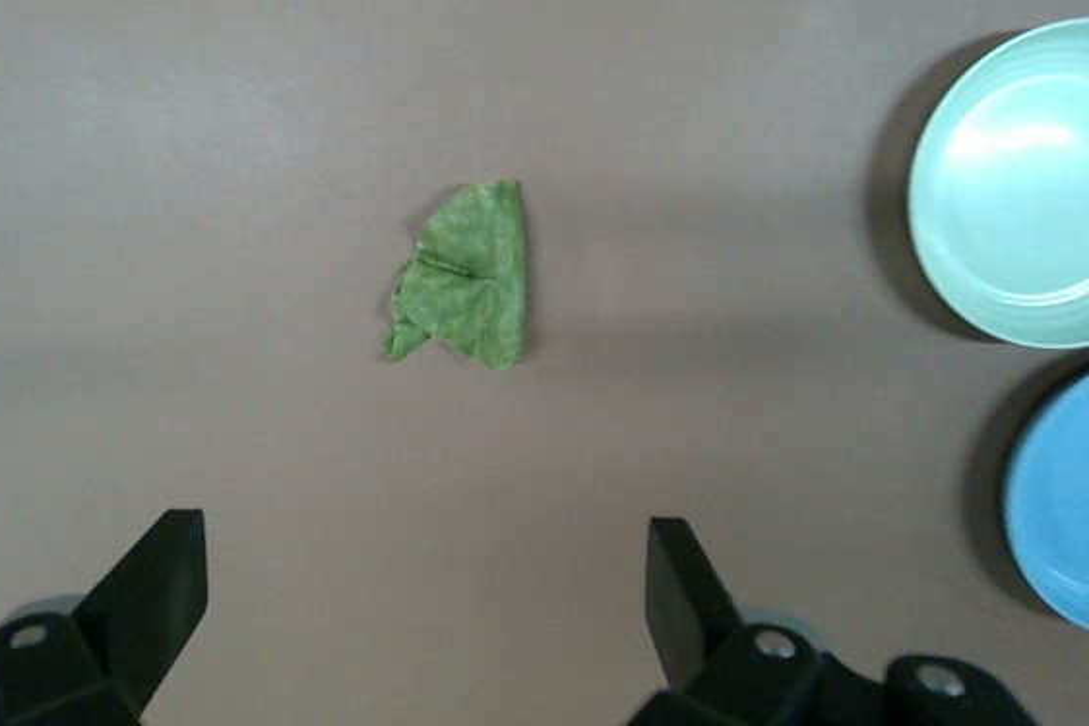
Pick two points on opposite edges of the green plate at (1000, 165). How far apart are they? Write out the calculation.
Physical span ≈ 17.7 cm
Edges: (998, 49), (998, 337)
Span in the image = 337 − 49 = 288 px
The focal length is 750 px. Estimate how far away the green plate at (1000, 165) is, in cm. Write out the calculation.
Distance = focal length × physical span / span in the image = 750 × 17.7 / 288 = 46.1 cm
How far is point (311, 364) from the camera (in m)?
0.487
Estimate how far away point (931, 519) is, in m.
0.506
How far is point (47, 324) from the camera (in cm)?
48.1
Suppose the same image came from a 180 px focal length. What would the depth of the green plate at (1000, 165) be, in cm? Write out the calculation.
Distance = focal length × physical span / span in the image = 180 × 17.7 / 288 = 11.1 cm
